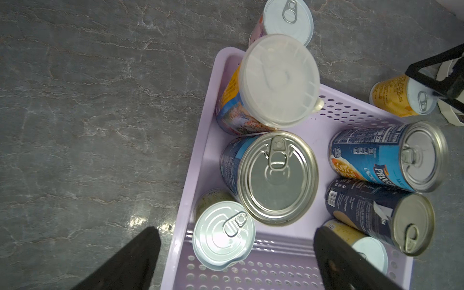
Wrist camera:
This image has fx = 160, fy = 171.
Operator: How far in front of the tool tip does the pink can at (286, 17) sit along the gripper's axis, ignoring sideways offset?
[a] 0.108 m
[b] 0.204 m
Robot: b
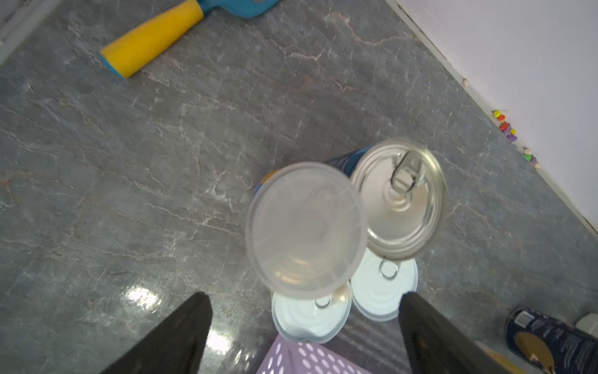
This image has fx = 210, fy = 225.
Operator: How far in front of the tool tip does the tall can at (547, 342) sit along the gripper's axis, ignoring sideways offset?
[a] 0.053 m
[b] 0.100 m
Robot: b
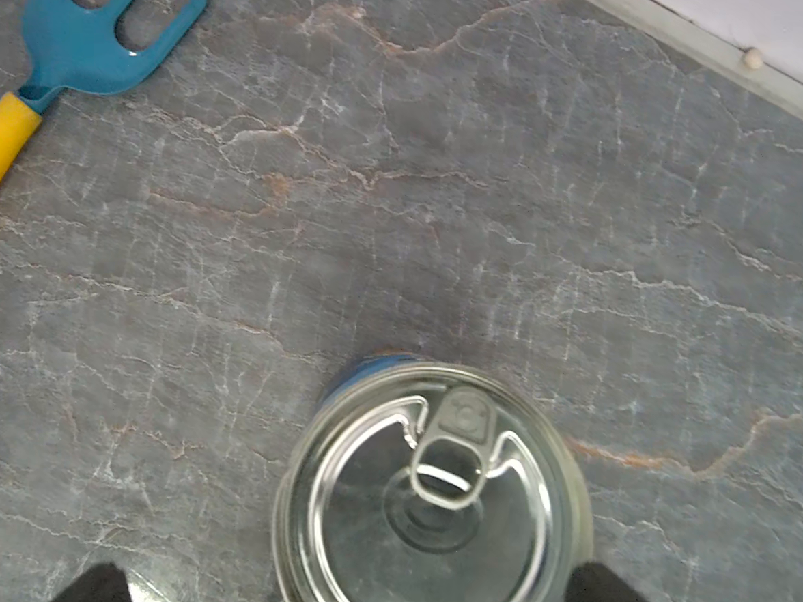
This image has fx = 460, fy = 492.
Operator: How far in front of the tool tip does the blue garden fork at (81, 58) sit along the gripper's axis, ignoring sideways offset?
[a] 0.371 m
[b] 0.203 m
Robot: b
